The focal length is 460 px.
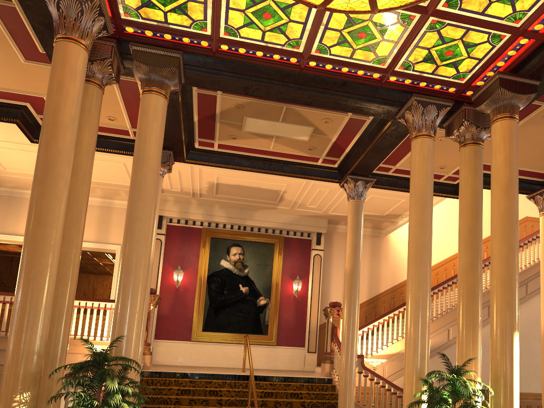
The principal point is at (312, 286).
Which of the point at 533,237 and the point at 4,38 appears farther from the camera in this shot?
the point at 533,237

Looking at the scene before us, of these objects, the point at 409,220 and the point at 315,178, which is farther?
the point at 315,178

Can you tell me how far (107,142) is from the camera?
30.9ft

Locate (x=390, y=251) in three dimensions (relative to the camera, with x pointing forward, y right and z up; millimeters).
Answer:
(15660, 2758, 1178)

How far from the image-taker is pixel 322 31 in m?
6.00

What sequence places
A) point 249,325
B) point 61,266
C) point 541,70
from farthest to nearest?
point 249,325 → point 541,70 → point 61,266

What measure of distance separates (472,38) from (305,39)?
2.18m

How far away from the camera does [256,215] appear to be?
14.1 meters

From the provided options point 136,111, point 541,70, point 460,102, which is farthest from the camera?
point 136,111

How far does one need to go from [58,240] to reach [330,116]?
200 inches

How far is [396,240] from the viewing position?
620 inches

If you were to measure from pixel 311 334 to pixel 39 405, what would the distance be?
31.3 ft

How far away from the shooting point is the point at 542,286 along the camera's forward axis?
396 inches

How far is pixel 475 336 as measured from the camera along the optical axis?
21.9 ft

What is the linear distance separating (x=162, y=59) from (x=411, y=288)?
15.1 ft

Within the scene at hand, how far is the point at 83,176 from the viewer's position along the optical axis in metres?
5.81

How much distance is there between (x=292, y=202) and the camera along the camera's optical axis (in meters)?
13.2

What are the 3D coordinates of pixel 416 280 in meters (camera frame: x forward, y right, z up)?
(6.62, 1.55, 0.09)

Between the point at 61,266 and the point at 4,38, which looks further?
the point at 4,38

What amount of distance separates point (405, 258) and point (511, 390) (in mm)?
10245

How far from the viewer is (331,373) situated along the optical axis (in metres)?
10.5

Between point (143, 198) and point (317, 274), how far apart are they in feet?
29.8

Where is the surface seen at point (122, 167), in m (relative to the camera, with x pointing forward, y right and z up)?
(11.29, -4.58, 2.90)
